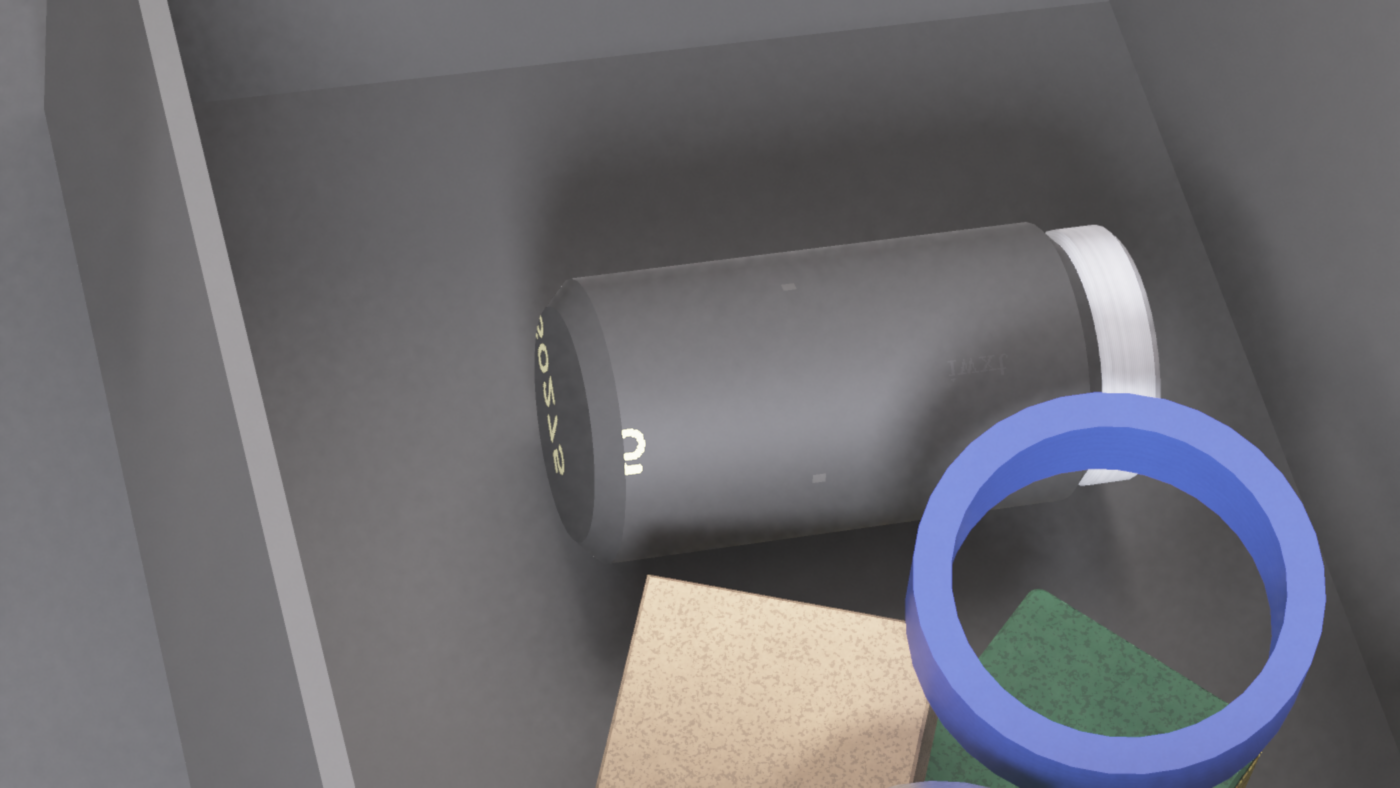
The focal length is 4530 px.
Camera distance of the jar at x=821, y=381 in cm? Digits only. 107.9
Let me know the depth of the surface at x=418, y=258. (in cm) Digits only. 116.6
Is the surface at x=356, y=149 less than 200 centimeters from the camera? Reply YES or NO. YES
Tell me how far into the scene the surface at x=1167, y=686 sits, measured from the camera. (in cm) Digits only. 108.9
